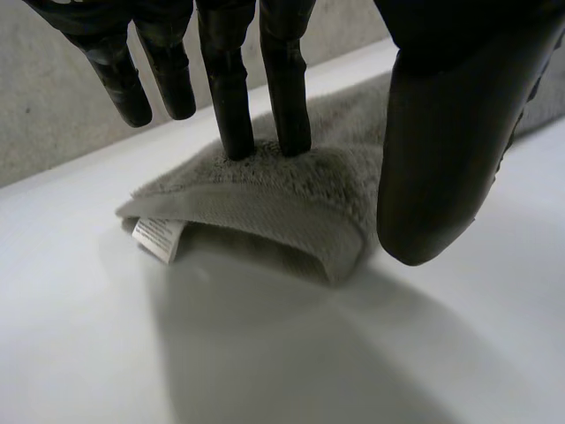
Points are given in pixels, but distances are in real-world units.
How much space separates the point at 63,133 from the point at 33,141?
0.047 metres

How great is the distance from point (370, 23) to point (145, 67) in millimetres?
530

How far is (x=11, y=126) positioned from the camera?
57.6 cm

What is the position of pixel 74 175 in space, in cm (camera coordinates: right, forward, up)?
(-31.1, 51.2, 5.9)

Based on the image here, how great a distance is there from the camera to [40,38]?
1.827 feet

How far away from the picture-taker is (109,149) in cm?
61.2

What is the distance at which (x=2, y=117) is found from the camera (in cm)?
56.6

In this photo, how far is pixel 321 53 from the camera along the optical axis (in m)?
0.787

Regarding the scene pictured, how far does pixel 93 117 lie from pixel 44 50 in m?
0.121

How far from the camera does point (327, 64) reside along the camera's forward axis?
0.769 meters

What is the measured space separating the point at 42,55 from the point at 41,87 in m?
0.052

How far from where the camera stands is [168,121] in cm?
67.9

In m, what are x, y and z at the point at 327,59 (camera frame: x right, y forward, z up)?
(0.101, 0.796, 0.358)

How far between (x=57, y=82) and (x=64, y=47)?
5.9 centimetres

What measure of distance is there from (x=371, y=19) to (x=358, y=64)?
21.4cm

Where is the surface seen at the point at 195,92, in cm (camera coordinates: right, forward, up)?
(-17.5, 68.9, 24.5)

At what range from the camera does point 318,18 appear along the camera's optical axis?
757 mm

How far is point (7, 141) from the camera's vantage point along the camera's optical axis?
579mm
